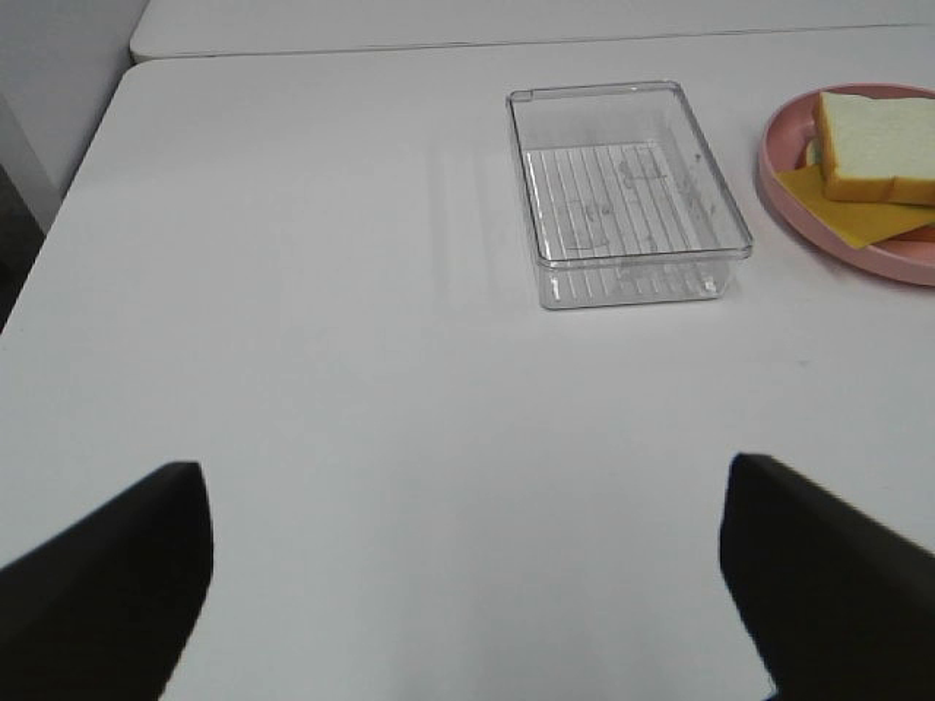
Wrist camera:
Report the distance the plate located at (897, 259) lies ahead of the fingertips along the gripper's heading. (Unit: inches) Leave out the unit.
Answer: 13.4
